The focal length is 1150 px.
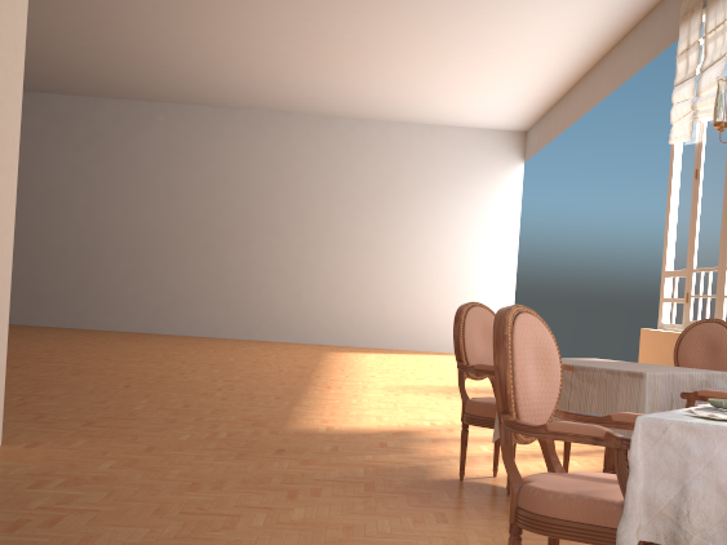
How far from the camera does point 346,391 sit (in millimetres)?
10815

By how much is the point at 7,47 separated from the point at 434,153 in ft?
48.1

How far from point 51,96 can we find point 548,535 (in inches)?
730

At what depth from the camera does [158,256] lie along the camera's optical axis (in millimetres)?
20189

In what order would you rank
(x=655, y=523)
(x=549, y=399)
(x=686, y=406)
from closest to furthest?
(x=655, y=523), (x=549, y=399), (x=686, y=406)

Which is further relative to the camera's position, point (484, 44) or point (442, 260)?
point (442, 260)

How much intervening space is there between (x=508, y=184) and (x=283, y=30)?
7.37 m

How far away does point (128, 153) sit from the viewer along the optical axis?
20.2 m

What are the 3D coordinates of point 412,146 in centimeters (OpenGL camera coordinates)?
(87, 221, -2024)

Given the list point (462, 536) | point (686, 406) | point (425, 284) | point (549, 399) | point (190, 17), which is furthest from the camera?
point (425, 284)

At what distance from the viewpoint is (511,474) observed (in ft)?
10.6

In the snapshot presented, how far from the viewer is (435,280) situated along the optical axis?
20193 mm

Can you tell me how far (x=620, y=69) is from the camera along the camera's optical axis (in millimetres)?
12794

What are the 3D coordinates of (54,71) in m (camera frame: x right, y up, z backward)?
(-4.69, 3.05, -18.01)

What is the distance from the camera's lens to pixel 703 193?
8.93 meters

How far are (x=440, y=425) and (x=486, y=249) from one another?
1199 cm

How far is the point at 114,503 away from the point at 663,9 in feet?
26.9

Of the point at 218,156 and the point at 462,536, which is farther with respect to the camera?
the point at 218,156

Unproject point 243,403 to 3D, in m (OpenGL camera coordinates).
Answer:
(-0.95, -1.04, -9.13)

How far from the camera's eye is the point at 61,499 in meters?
4.79

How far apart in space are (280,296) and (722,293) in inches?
498

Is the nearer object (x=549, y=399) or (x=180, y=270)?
(x=549, y=399)

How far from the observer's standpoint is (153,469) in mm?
5674
